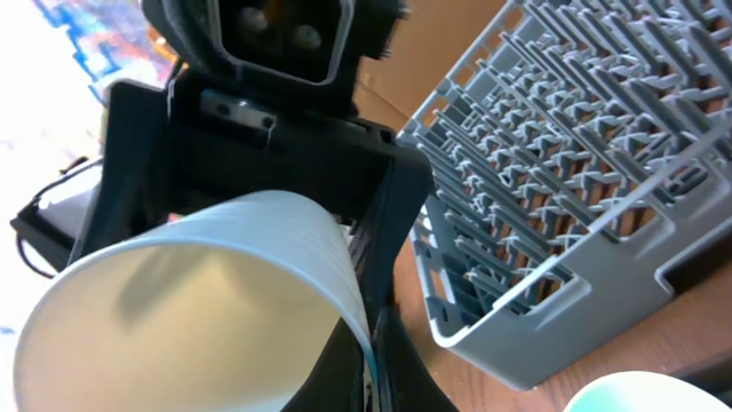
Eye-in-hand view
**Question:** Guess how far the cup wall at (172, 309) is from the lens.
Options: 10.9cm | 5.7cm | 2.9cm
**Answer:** 10.9cm

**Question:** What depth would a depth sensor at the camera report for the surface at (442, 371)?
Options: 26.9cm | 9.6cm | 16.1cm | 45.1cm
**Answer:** 45.1cm

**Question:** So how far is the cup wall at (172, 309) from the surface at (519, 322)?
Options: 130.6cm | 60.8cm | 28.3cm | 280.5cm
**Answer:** 28.3cm

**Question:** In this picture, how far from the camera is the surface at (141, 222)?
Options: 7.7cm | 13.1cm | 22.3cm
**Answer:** 13.1cm

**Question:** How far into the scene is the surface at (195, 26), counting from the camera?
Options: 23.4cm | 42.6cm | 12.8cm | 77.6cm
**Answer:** 12.8cm

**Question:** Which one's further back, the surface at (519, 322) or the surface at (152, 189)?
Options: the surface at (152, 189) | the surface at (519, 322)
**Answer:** the surface at (519, 322)

